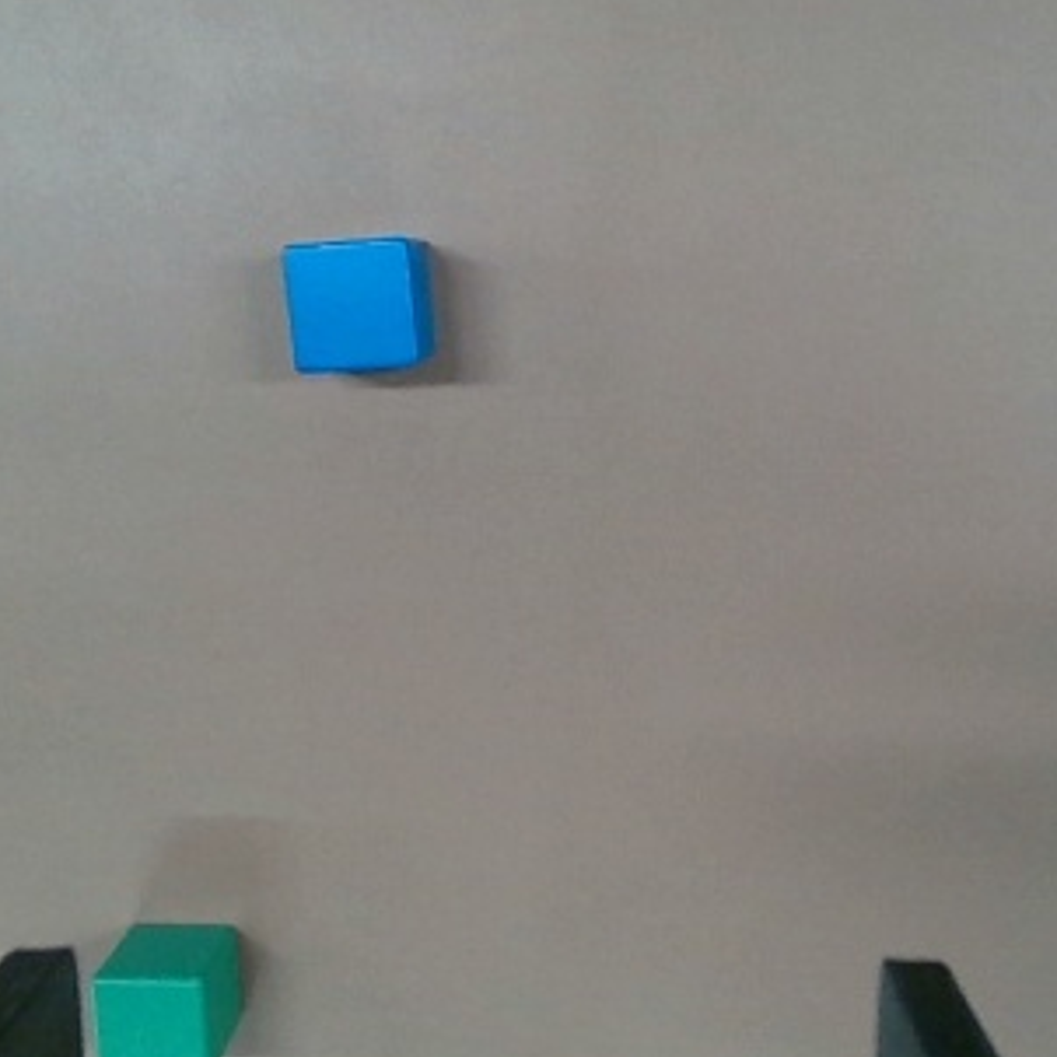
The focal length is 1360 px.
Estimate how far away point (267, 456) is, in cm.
58.6
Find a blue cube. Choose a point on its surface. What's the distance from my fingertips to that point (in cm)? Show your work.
Where the fingertips would meet: at (493, 992), depth: about 16.4 cm
Blue cube: at (355, 309), depth: about 52.2 cm
Forward = object depth - fingertip depth = 52.2 - 16.4 = 35.8 cm
Right of the fingertips: about -7.7 cm
Down from the fingertips: about -13.3 cm
Total distance = sqrt(forward^2 + right^2 + down^2) = sqrt(35.8^2 + (-7.7)^2 + (-13.3)^2) = 39.0 cm
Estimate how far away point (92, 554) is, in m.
0.60
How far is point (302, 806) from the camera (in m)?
0.61
